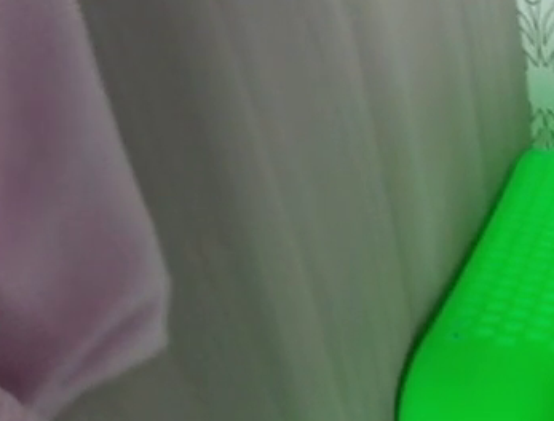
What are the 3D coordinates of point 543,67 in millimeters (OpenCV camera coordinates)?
(168, -89, 385)

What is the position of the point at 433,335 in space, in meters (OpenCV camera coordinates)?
(0.067, 0.051, 0.274)

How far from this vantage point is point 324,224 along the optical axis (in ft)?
0.685

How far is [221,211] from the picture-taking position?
169mm

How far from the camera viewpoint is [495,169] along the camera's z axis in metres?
0.339

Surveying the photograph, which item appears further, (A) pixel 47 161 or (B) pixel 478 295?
(B) pixel 478 295

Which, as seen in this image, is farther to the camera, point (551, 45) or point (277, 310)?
point (551, 45)

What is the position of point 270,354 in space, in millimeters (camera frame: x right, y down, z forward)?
(-2, 42, 196)

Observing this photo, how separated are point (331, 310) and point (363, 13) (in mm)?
98

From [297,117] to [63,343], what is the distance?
0.318ft

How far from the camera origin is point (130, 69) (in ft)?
0.457

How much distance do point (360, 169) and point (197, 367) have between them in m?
0.089

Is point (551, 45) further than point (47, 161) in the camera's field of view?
Yes

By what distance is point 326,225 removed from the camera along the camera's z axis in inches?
8.28

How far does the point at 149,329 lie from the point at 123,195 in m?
0.034

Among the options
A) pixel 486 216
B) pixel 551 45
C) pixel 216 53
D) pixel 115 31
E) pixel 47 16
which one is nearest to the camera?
pixel 47 16

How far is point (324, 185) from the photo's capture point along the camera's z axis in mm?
206

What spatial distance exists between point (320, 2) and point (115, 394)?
123mm

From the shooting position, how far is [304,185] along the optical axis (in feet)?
0.648

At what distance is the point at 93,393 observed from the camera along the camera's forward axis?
5.61 inches

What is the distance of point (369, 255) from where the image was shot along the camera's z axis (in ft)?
0.774

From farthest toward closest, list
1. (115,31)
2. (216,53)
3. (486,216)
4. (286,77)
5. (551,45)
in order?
1. (551,45)
2. (486,216)
3. (286,77)
4. (216,53)
5. (115,31)
